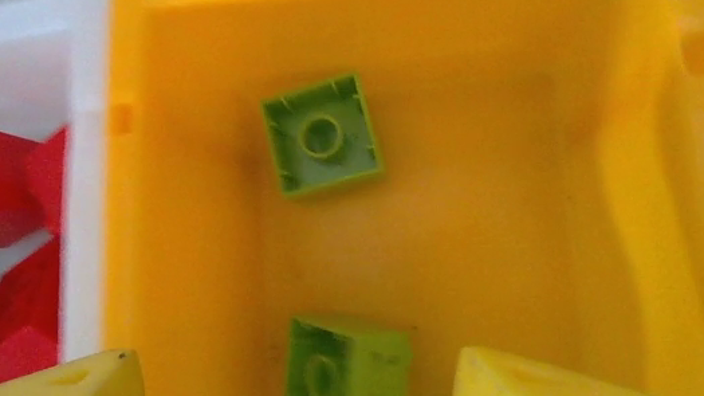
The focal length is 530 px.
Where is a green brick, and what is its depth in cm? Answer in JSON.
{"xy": [319, 128], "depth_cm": 16.0}
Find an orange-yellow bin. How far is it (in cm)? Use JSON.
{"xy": [534, 47], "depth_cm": 13.5}
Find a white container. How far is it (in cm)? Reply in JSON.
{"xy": [14, 67], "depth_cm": 14.7}
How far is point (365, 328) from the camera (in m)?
0.15
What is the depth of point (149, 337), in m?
0.11
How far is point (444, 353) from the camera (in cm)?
16.1
